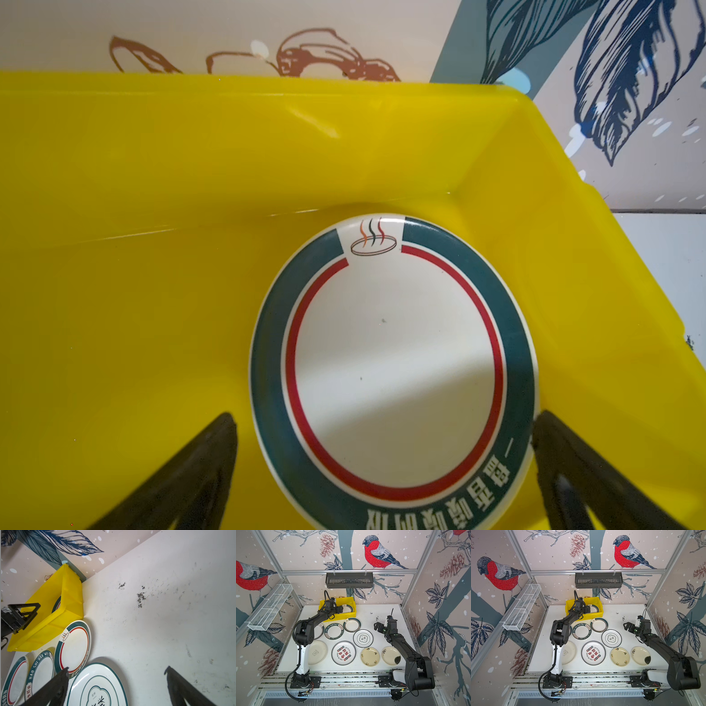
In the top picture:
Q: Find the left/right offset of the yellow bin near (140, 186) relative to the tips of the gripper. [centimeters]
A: Something like 12.3 centimeters to the left.
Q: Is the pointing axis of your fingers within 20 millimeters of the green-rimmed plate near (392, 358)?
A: No
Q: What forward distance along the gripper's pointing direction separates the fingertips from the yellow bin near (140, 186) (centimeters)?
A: It's 9.5 centimeters.
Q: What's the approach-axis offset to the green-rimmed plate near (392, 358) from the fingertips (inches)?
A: 3.0 inches more.
